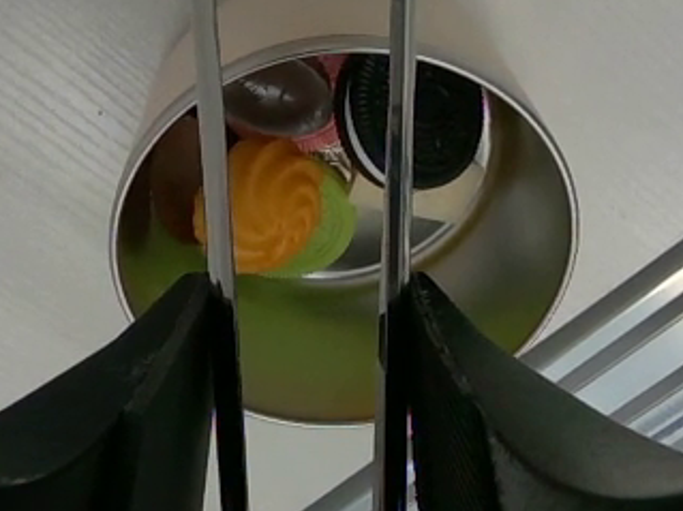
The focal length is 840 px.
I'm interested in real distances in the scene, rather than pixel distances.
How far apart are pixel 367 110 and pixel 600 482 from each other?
161mm

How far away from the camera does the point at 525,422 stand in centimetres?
8.5

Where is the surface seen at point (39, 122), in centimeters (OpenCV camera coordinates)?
(-9.3, -4.1, 25.0)

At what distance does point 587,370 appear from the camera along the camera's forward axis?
32.6cm

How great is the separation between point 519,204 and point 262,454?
16.1cm

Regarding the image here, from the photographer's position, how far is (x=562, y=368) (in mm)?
325

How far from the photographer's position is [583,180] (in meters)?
0.277

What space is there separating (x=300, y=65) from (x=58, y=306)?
0.139 meters

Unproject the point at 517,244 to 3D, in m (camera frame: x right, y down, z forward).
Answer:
(0.050, -0.003, 0.242)

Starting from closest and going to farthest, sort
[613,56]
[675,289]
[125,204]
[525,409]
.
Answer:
[525,409] < [125,204] < [613,56] < [675,289]

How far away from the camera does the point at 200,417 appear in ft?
0.409

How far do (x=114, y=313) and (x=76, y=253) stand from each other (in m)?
0.028

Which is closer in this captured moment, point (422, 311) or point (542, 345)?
point (422, 311)

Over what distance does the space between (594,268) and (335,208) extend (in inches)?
3.99

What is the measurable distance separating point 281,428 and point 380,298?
3.48 inches

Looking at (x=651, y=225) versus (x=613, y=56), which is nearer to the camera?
(x=613, y=56)

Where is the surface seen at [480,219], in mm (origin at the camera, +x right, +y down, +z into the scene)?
(43, -12, 260)

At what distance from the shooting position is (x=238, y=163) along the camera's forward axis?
0.753 feet

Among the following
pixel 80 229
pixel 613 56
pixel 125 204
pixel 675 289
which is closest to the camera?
pixel 125 204

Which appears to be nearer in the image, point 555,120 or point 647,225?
point 555,120

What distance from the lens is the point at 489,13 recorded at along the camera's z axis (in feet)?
0.788

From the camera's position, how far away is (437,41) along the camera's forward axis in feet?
0.660

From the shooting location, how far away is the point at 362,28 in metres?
0.182
